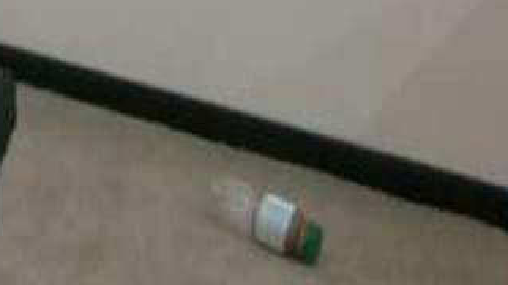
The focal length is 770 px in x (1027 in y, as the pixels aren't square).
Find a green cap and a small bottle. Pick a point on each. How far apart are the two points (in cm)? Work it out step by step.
Green cap: pixel (306, 249), depth ≈ 104.8 cm
Small bottle: pixel (270, 218), depth ≈ 105.5 cm
Offset across the image ≈ 5.9 cm
Depth offset = 105.5 - 104.8 = 0.7 cm
Straight-line distance = √(offset across the image² + depth offset²) = √(5.9² + 0.7²) = 5.9 cm
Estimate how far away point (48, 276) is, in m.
0.926
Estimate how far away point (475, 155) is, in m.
1.238
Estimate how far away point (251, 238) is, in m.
1.078
